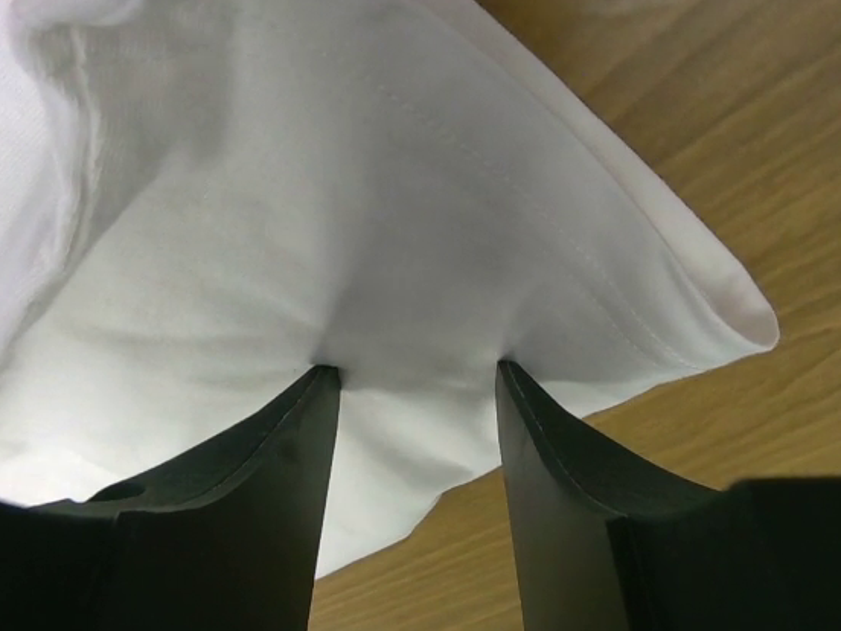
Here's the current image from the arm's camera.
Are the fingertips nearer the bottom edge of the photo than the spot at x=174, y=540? No.
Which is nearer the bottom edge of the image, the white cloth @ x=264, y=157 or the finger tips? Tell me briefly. The finger tips are nearer the bottom of the image than the white cloth @ x=264, y=157.
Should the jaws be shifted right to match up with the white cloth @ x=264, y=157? No.
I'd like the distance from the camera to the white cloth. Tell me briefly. 11.1 cm.
